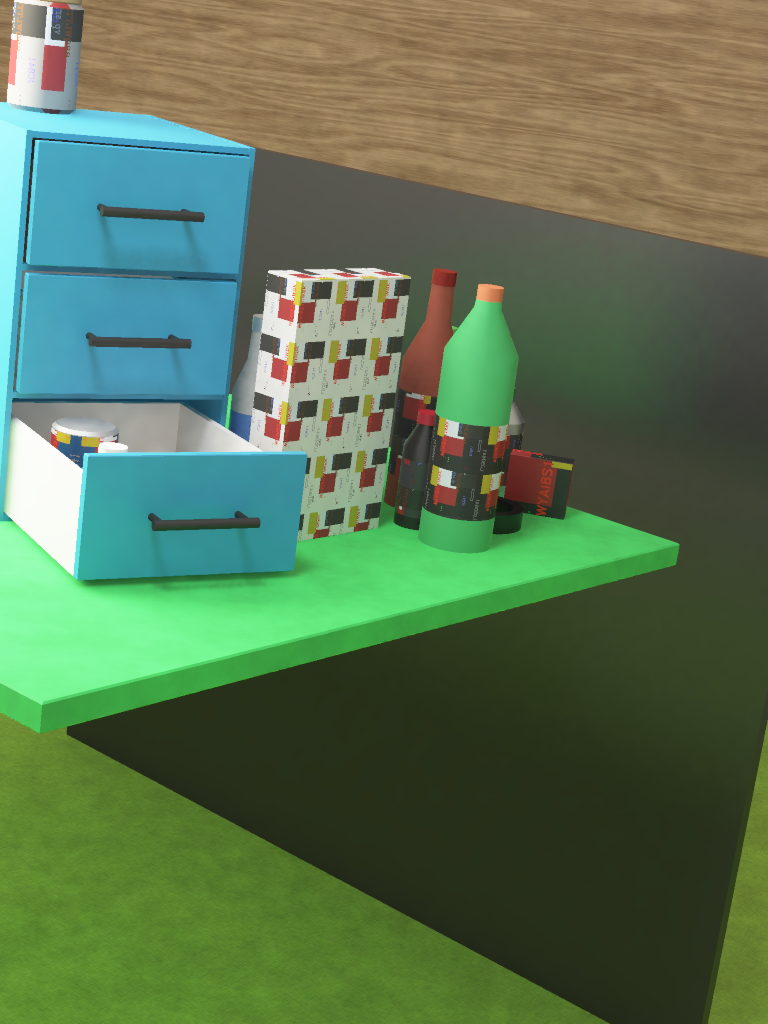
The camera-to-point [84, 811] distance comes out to 3.4 m.
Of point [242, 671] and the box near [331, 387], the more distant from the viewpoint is the box near [331, 387].
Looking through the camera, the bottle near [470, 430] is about 2.2 m away.
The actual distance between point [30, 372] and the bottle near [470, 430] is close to 0.5 m.
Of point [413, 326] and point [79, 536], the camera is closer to point [79, 536].
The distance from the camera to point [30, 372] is 2.0 m.
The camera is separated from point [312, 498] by 2.2 m.
